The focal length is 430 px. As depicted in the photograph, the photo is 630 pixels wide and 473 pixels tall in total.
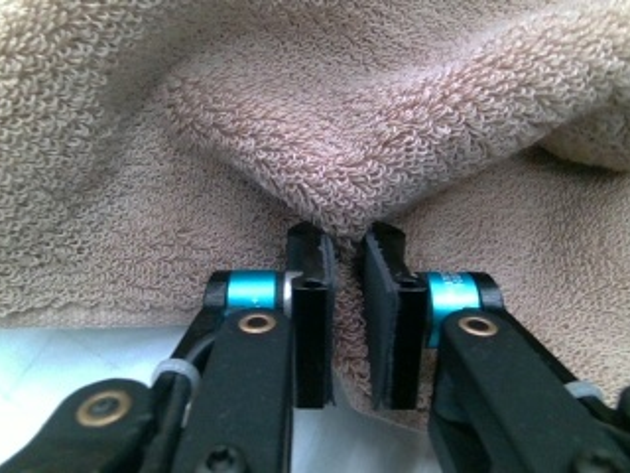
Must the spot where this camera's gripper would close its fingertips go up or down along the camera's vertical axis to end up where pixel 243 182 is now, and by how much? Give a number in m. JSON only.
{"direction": "up", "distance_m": 0.023}

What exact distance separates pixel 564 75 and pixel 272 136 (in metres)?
0.07

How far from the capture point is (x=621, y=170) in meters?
0.14

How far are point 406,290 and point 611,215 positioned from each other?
10.4cm

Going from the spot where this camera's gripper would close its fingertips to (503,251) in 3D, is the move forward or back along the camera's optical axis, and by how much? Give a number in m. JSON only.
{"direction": "forward", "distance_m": 0.023}

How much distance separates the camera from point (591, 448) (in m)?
0.05

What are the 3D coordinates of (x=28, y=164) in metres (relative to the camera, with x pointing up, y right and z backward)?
(0.017, -0.067, -0.097)

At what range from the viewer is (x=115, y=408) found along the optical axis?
0.06m

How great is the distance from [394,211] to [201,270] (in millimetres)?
55

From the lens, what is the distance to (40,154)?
3.83 inches

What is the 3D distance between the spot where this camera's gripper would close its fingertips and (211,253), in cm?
3.6

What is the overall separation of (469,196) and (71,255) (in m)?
0.12

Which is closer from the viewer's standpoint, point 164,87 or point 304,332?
point 304,332

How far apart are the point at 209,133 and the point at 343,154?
36 mm

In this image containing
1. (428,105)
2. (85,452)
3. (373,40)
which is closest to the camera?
(85,452)

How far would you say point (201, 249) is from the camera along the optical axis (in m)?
0.12

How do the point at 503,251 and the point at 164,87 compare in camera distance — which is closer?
the point at 164,87

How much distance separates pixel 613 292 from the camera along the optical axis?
130 millimetres

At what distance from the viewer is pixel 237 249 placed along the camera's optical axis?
123 mm

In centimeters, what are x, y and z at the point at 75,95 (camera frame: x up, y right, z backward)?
(3.2, -5.4, -9.5)

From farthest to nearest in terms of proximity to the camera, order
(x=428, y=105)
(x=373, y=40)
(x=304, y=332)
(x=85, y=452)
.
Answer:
(x=373, y=40) > (x=428, y=105) > (x=304, y=332) > (x=85, y=452)

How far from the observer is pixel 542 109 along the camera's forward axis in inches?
3.84

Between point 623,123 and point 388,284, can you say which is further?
point 623,123

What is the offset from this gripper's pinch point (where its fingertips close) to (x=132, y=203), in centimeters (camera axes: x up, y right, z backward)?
(1.7, -5.7, -0.3)

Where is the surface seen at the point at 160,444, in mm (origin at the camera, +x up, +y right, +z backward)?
(-27, -20, -54)

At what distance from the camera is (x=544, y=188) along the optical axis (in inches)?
5.78

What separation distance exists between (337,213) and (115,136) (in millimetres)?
63
